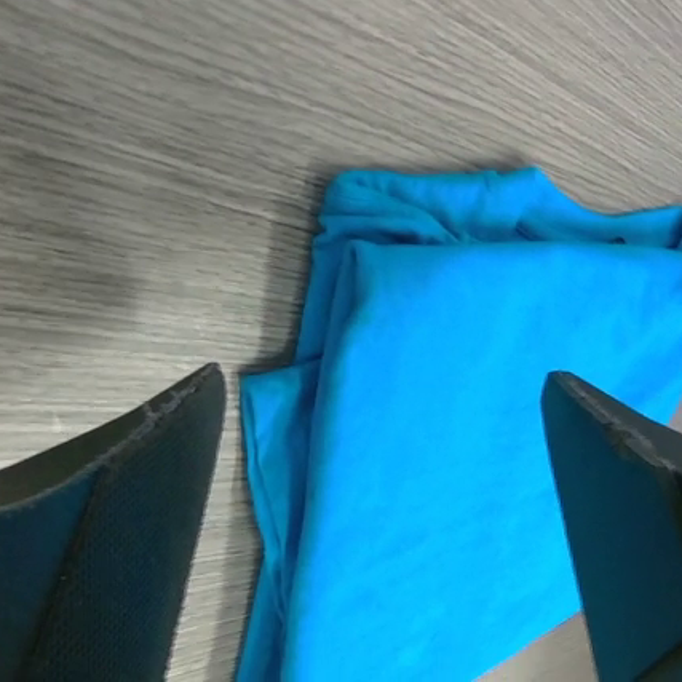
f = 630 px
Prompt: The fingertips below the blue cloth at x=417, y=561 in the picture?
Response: no

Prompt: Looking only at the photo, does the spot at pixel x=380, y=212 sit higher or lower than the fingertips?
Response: higher

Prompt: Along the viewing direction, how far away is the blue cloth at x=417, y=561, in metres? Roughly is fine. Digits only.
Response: 0.24

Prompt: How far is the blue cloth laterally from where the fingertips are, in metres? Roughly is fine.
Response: 0.01 right

